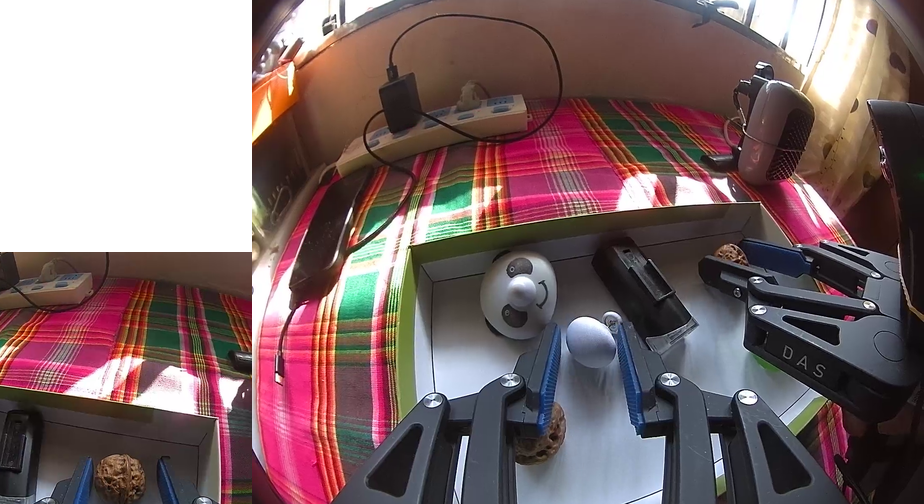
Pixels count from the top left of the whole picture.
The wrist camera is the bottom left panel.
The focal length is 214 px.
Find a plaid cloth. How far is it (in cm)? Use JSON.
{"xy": [90, 346], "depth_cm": 20.9}
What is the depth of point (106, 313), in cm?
25.1
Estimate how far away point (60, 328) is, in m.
0.230
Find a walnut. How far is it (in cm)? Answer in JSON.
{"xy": [120, 480], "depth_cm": 10.5}
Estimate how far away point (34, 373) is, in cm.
18.4
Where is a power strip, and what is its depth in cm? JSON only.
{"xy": [27, 293], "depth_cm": 26.0}
